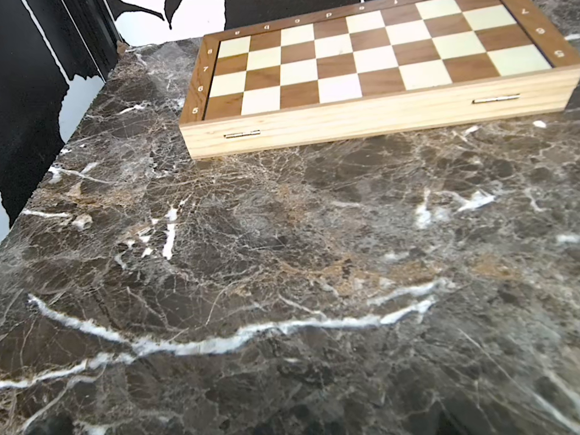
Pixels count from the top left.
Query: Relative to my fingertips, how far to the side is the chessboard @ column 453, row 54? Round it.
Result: Something like 13 cm to the right.
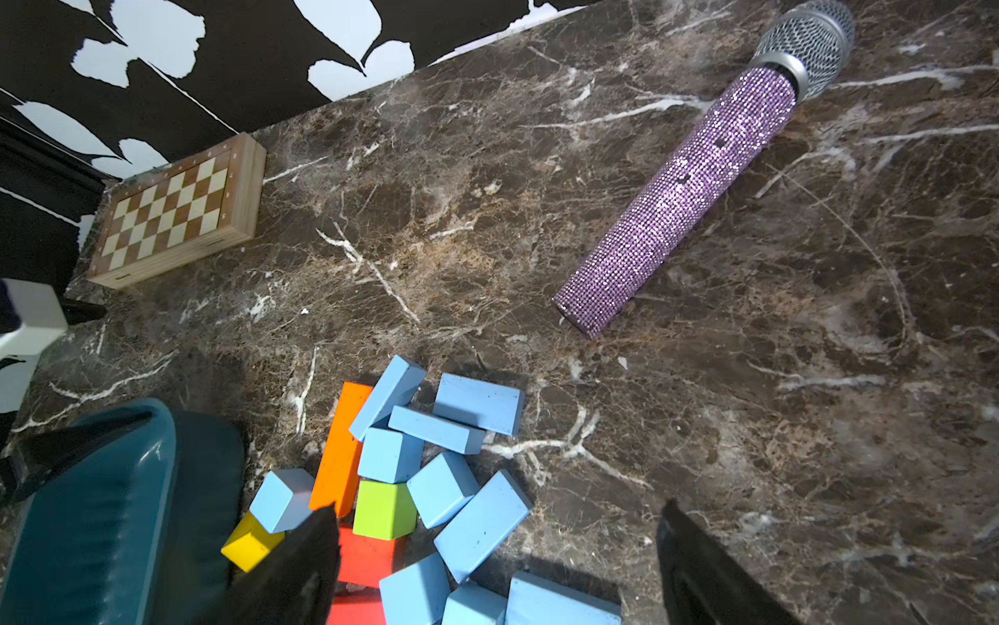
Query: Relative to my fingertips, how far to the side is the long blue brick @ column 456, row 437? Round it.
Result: Something like 3 cm to the left.
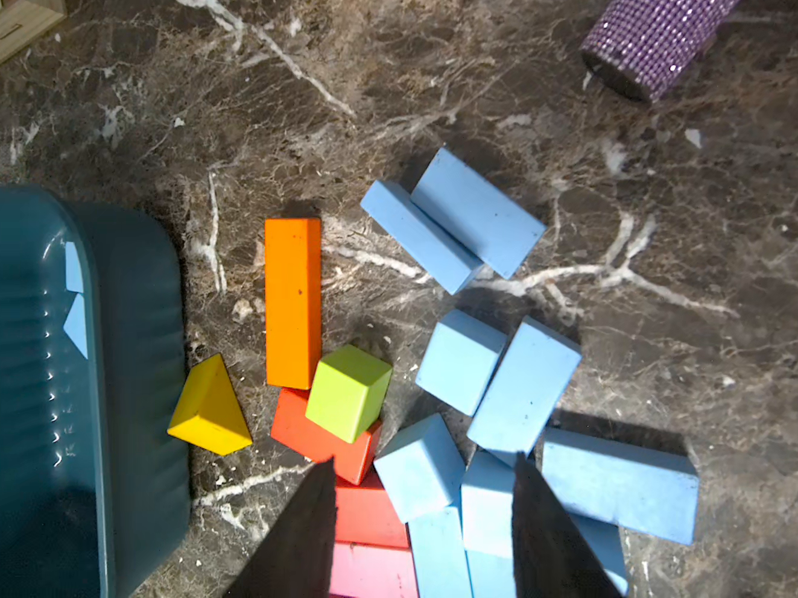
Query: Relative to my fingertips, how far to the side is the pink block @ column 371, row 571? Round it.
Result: Something like 3 cm to the left.
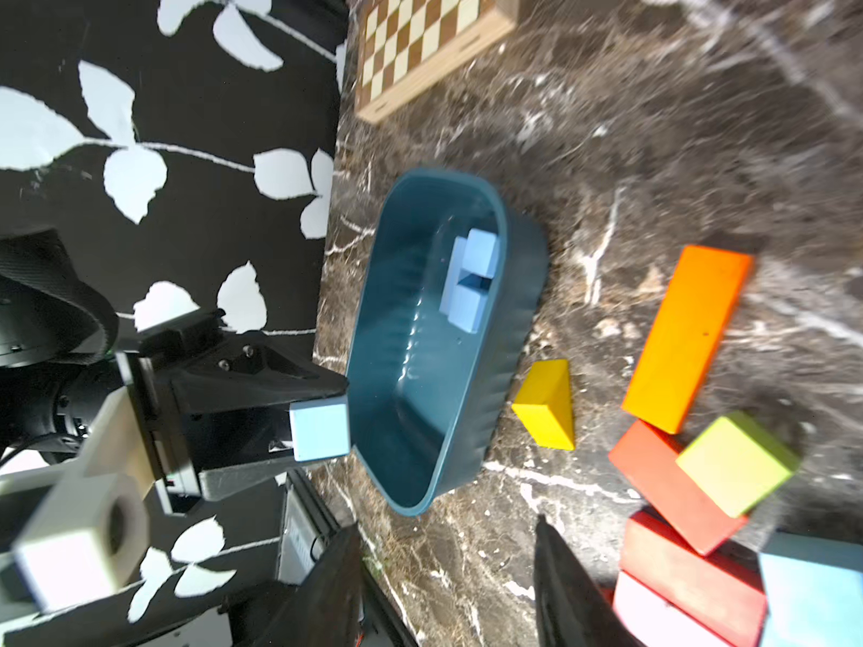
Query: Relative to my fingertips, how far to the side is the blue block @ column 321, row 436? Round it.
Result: Something like 7 cm to the left.
